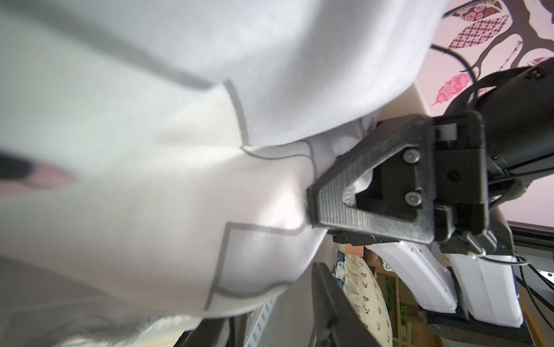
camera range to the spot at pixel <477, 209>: 11 cm
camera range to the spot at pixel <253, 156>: 7 cm
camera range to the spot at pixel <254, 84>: 5 cm
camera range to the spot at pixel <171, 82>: 4 cm
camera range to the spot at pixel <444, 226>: 11 cm
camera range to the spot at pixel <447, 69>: 41 cm
